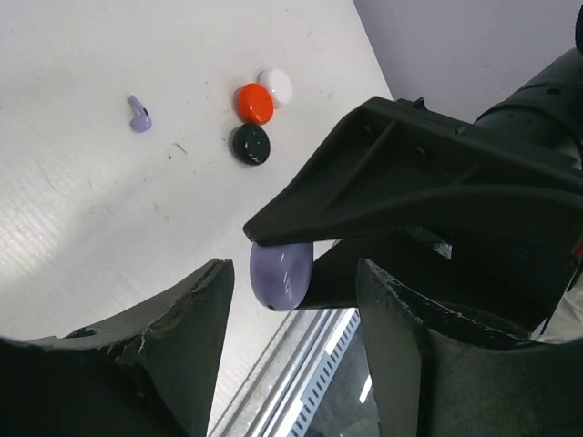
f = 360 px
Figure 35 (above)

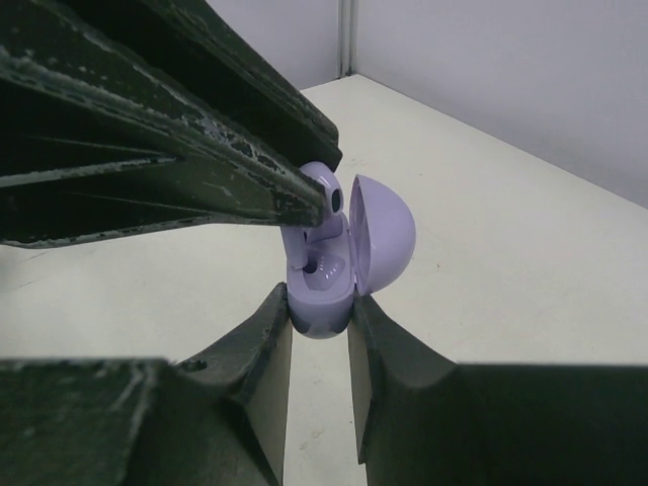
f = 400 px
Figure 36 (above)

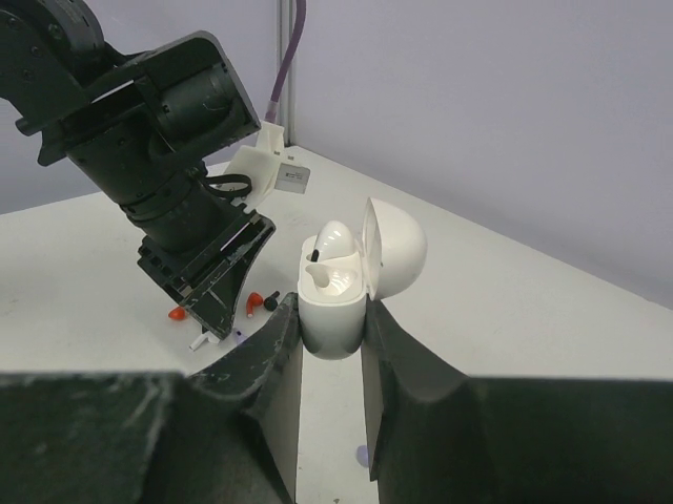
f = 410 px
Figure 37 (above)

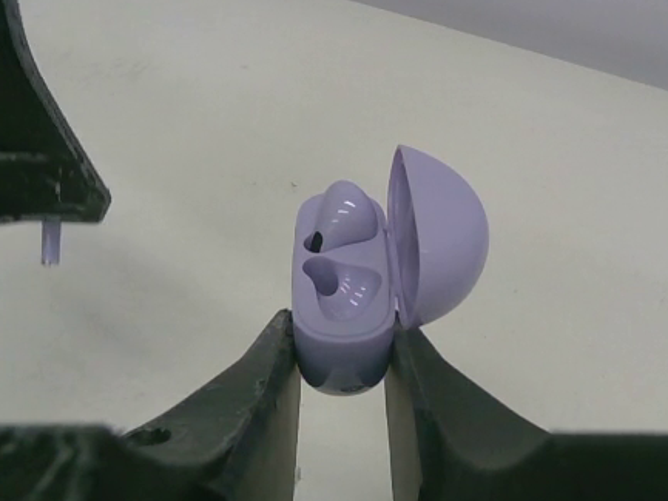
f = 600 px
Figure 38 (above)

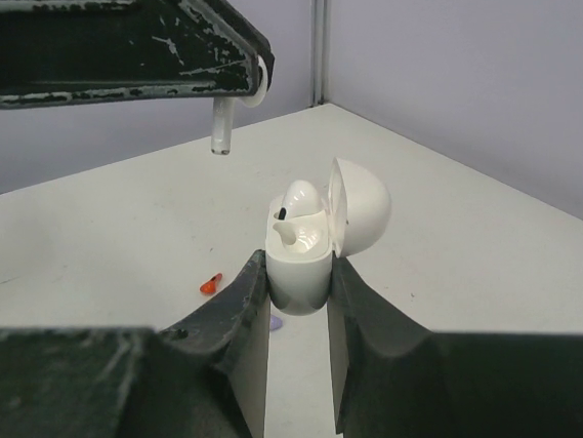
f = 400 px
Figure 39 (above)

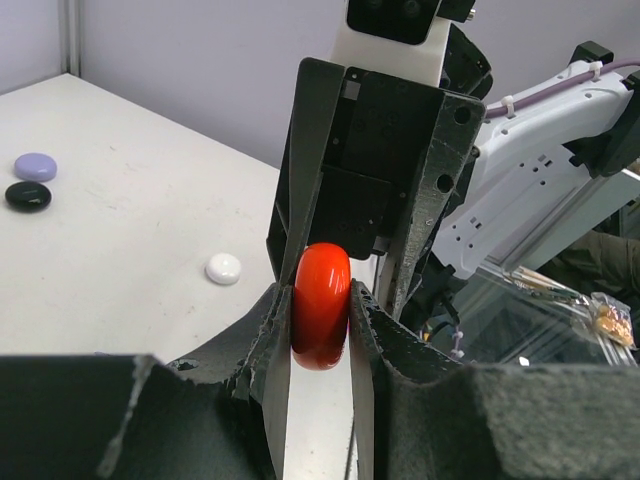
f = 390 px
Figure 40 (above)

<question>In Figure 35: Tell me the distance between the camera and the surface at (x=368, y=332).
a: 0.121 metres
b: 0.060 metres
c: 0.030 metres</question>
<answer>a</answer>
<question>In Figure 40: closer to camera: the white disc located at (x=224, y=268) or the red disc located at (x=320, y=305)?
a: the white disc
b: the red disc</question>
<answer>b</answer>
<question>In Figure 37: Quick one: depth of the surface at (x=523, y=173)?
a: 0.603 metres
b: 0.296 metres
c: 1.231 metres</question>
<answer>a</answer>
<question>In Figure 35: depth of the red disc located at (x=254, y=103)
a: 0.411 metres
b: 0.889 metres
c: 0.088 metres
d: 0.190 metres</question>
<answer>a</answer>
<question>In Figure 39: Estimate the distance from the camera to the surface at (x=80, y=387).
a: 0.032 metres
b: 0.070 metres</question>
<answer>a</answer>
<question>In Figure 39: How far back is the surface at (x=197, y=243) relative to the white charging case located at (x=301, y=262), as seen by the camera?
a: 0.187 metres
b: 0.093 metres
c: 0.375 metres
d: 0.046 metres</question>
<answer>c</answer>
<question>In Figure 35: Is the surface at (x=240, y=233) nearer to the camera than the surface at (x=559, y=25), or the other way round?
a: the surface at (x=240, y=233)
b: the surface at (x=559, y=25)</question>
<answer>a</answer>
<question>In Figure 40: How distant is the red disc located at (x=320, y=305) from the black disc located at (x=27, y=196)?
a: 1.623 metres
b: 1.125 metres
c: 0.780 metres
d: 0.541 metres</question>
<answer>d</answer>
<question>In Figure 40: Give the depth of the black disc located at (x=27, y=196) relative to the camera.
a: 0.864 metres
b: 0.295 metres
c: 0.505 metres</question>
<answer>c</answer>
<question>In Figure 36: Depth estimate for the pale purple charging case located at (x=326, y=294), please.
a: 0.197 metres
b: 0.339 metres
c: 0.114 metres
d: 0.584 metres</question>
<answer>c</answer>
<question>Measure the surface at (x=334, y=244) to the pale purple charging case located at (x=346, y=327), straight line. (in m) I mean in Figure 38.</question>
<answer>0.023 metres</answer>
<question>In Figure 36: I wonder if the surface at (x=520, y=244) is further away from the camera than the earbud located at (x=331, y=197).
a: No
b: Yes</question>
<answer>b</answer>
